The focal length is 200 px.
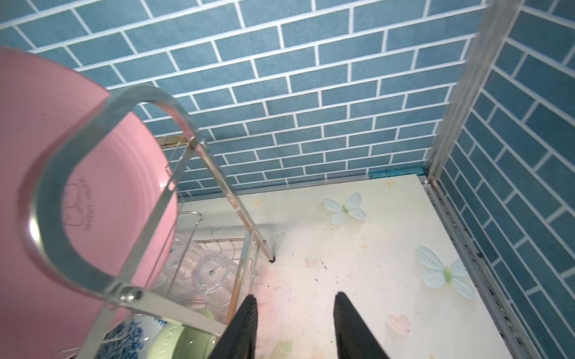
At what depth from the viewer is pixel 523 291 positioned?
36.5 cm

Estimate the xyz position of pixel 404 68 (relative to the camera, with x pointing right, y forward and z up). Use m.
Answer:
(0.229, 0.413, 0.229)

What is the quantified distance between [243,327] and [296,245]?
433mm

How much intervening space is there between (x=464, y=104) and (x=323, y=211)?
38.6 centimetres

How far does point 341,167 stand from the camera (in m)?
0.61

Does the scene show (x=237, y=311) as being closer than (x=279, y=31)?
Yes

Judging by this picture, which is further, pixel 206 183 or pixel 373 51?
pixel 206 183

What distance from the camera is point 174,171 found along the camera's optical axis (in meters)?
0.21

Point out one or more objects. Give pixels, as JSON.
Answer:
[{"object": "pink plate", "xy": [46, 108]}, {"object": "clear tumbler", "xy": [211, 273]}]

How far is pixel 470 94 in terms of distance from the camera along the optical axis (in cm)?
42.5

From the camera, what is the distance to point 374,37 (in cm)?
37.6

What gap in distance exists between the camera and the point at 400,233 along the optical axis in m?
0.48

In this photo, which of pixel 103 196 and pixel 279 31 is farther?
pixel 279 31

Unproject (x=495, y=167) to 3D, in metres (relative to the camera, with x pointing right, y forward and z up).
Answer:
(0.399, 0.399, 0.039)

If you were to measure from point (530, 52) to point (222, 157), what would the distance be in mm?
647

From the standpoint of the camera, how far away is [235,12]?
1.145 feet

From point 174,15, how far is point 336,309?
47.7 cm

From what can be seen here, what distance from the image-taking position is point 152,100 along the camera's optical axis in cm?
17.7
